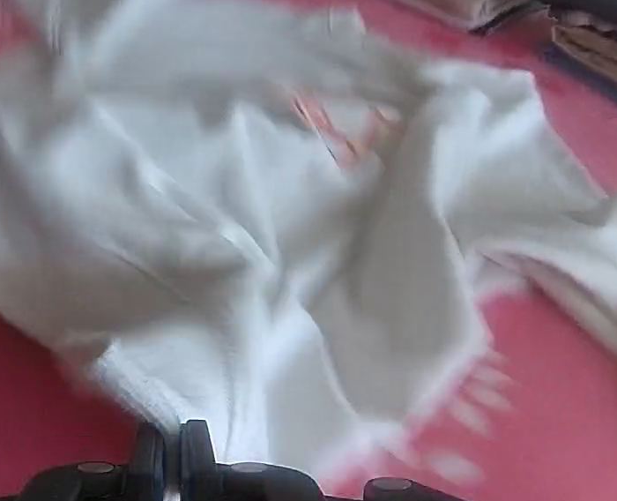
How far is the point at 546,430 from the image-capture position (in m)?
0.329

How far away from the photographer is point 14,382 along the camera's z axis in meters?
0.284

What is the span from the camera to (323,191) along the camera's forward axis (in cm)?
39.6

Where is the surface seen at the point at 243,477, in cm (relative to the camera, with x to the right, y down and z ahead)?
(-0.9, 3.6, 9.9)

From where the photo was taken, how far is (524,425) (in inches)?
12.94

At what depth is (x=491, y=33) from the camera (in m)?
0.750

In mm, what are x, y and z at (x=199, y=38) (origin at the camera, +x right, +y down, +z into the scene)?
(-93, -193, 572)

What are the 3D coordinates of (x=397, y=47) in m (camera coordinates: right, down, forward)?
(0.095, -0.202, 0.640)

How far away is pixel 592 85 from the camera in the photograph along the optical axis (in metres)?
0.653

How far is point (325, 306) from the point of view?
34.5cm

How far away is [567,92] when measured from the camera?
26.03 inches

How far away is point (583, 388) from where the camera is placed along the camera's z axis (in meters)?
0.357
